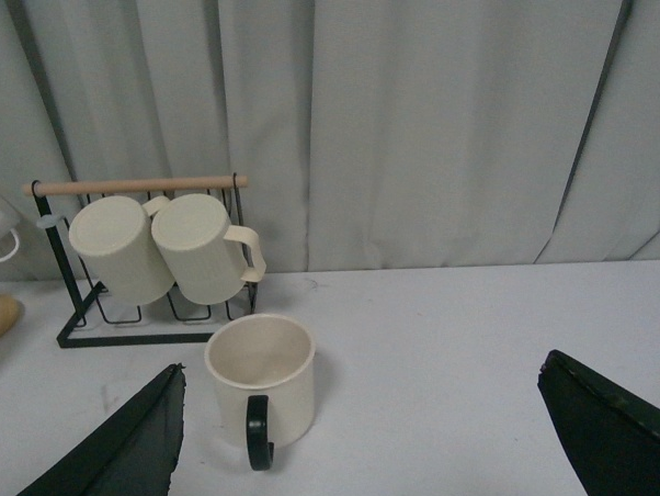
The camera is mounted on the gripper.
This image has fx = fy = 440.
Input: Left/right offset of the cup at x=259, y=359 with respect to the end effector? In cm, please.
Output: From here, 5.9 centimeters to the left.
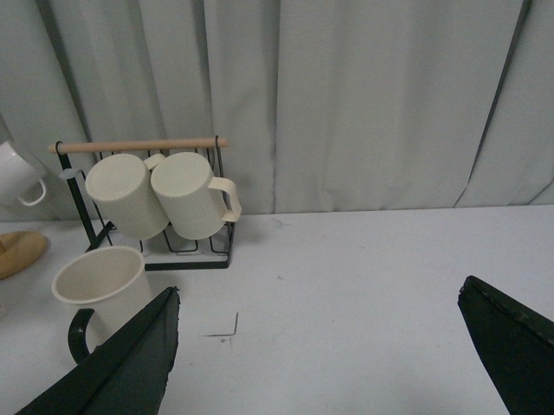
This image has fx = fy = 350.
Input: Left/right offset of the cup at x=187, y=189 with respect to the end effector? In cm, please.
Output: From here, 11.5 centimeters to the left.
